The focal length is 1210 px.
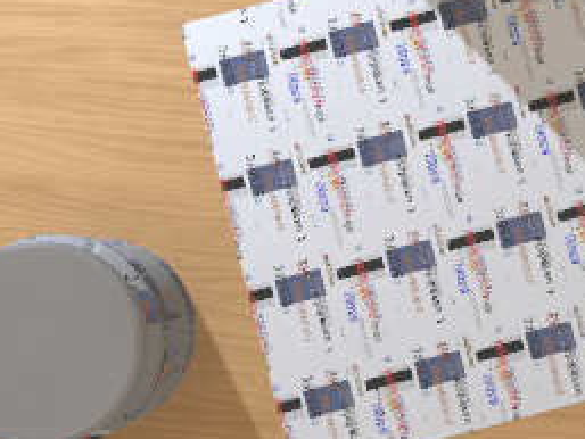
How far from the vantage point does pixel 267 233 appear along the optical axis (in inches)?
21.59

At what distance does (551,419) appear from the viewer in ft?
1.745

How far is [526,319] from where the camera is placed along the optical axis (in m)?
0.535

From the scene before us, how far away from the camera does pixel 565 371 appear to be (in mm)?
532

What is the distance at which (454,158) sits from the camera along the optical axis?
541 millimetres

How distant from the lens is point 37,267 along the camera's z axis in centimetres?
45.8

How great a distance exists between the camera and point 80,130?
0.559 meters

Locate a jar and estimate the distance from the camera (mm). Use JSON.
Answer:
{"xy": [64, 340], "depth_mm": 456}
